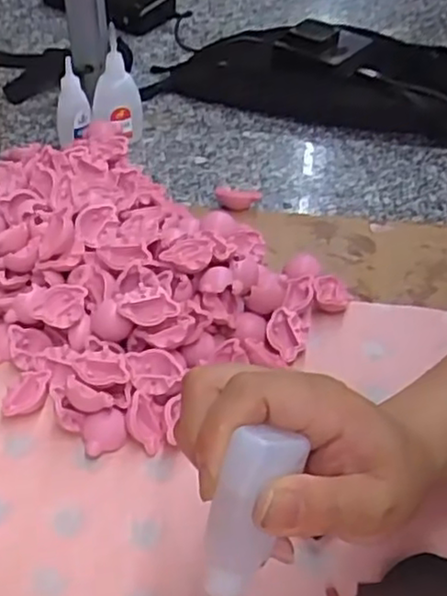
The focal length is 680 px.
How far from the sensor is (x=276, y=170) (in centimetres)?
61.5

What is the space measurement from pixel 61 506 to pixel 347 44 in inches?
20.76

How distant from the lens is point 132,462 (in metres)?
0.395

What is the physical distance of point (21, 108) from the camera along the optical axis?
0.675 meters

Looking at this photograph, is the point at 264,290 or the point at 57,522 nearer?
the point at 57,522

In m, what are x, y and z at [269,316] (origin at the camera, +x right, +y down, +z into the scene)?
(0.030, 0.013, 0.462)

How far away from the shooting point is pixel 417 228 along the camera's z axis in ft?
1.846

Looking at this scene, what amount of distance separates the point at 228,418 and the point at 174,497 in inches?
6.80

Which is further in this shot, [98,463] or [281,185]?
[281,185]

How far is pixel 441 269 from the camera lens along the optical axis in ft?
1.735

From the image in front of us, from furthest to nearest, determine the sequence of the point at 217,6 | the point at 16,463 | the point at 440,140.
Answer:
the point at 217,6 > the point at 440,140 > the point at 16,463

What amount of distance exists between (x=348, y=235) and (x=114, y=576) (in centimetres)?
32.1

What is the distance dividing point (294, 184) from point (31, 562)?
0.382 metres

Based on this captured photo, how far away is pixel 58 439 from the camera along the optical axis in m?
0.400

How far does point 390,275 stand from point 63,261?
242 millimetres

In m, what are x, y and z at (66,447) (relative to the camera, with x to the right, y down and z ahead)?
(-0.095, 0.091, 0.397)

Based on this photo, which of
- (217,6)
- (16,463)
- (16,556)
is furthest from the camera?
(217,6)

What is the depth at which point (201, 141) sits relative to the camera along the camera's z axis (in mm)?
643

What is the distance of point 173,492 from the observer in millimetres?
387

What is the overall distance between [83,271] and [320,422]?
25.5 centimetres

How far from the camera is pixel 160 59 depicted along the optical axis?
74.3 cm

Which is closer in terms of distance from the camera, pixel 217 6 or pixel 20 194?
pixel 20 194

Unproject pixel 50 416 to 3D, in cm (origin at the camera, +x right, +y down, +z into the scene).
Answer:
(-10.7, 7.3, 40.8)
